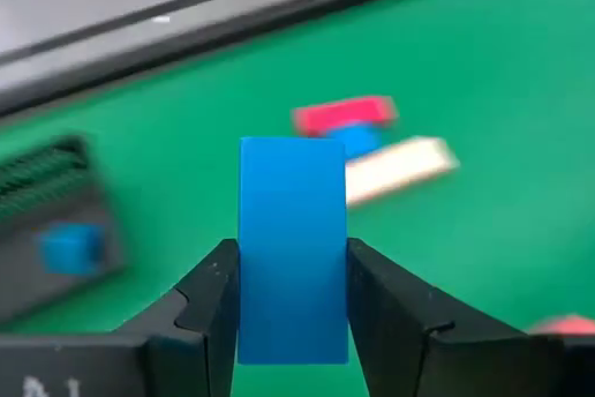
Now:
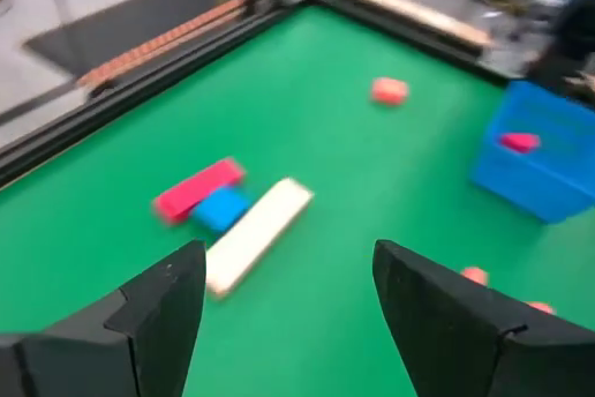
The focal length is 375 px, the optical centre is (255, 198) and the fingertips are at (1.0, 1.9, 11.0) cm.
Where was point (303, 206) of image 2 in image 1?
[433, 172]
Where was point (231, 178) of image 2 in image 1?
[372, 118]
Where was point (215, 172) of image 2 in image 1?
[357, 107]
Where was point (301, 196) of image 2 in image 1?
[433, 162]
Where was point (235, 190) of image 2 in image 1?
[373, 130]
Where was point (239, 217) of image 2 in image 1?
[366, 154]
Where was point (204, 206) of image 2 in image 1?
[336, 133]
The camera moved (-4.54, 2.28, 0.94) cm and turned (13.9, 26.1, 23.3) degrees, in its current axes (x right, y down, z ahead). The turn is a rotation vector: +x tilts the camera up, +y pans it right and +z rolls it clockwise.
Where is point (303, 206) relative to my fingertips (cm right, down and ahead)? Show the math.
In image 1: (433, 172)
Lens distortion: small
Without the rotation = (433, 172) rotated by (-13.9, -26.1, -23.3) degrees = (249, 232)
Shift in x = 249 − 303 = -54 px
Pixels from centre = 249 − 255 = -6 px
Depth = (focal length × move right − pixels from centre × move ahead) / shift = (375 × (-4.54) − (-6) × 0.94) / (-54) = (-1702.5 − (-5.64)) / (-54) = -1696.86 / (-54) = 31.4 cm
Right of the camera = (x − centre x) × depth / focal length = (303 − 255) × 31.4 / 375 = 4.0 cm
Down from the camera = (y − centre y) × depth / focal length = (206 − 198) × 31.4 / 375 = 0.7 cm
From the fingertips = (right, down, depth) − fingertips = (4.0, 0.7, 31.4) − (1.0, 1.9, 11.0) = (3.0, -1.2, 20.4) cm
If I closed now, would that point be between the fingertips? no
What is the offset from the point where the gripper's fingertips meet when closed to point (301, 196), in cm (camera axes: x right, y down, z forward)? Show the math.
In image 1: (433, 162)
Lens distortion: small
Without the rotation = (433, 162) rotated by (-13.9, -26.1, -23.3) degrees = (246, 223)
Shift in x = 246 − 301 = -55 px
Pixels from centre = 246 − 255 = -9 px
Depth = (focal length × move right − pixels from centre × move ahead) / shift = (375 × (-4.54) − (-9) × 0.94) / (-55) = (-1702.5 − (-8.46)) / (-55) = -1694.04 / (-55) = 30.8 cm
Right of the camera = (x − centre x) × depth / focal length = (301 − 255) × 30.8 / 375 = 3.8 cm
Down from the camera = (y − centre y) × depth / focal length = (196 − 198) × 30.8 / 375 = -0.2 cm
From the fingertips = (right, down, depth) − fingertips = (3.8, -0.2, 30.8) − (1.0, 1.9, 11.0) = (2.8, -2.1, 19.8) cm
If I closed now, would that point be between the fingertips? no
